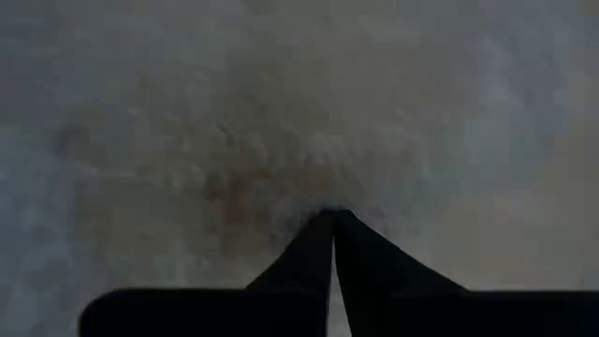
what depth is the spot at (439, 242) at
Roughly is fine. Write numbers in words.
one hundred nineteen millimetres

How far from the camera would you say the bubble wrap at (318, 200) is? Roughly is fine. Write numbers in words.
one hundred six millimetres

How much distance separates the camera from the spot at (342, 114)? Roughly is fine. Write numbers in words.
one hundred four millimetres

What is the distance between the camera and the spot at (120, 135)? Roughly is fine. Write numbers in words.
ninety-two millimetres

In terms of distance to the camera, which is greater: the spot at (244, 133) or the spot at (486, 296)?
the spot at (244, 133)

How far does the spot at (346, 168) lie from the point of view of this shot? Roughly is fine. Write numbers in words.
one hundred six millimetres

